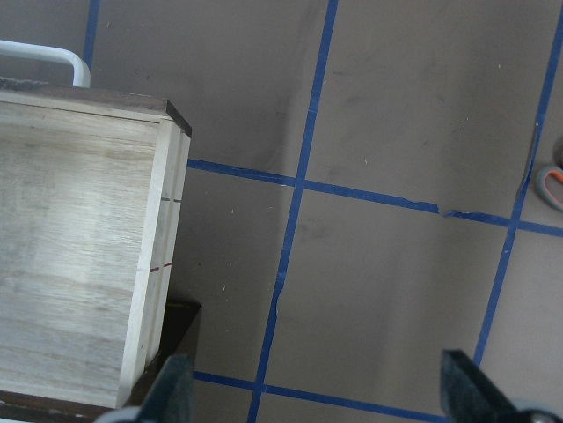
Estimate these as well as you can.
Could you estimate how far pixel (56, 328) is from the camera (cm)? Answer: Somewhere near 33.2 centimeters.
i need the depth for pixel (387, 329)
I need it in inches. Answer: The camera is 18.2 inches from pixel (387, 329).
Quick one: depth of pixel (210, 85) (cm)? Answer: 43.0 centimeters, roughly.
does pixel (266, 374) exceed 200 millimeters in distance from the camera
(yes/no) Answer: Yes
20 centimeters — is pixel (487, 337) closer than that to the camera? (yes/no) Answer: No
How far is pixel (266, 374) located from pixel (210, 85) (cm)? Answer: Around 32.7 centimeters.
